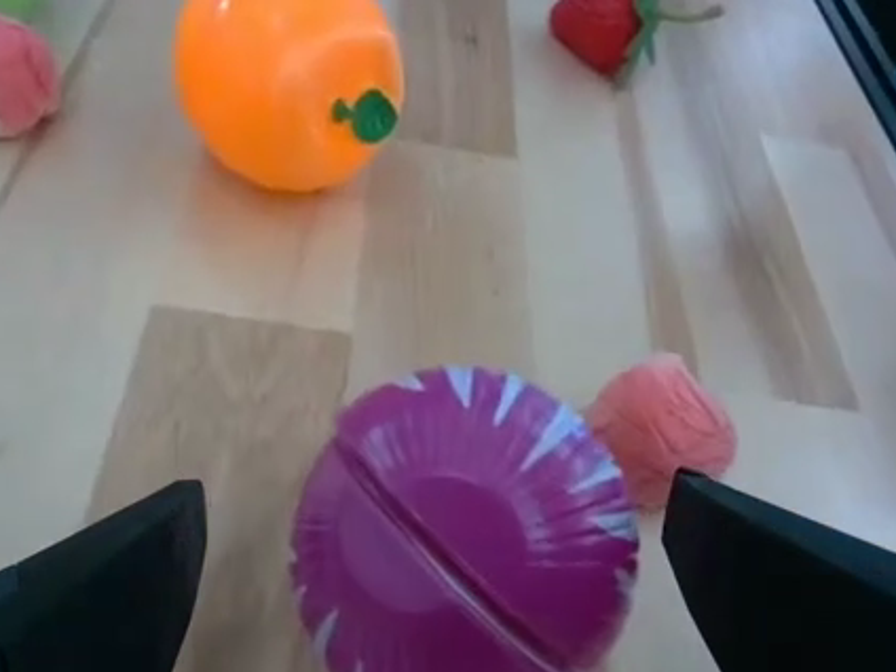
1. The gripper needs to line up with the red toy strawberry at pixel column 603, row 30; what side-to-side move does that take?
6.7 cm to the right
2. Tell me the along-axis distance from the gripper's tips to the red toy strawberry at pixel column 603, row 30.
~15.6 cm
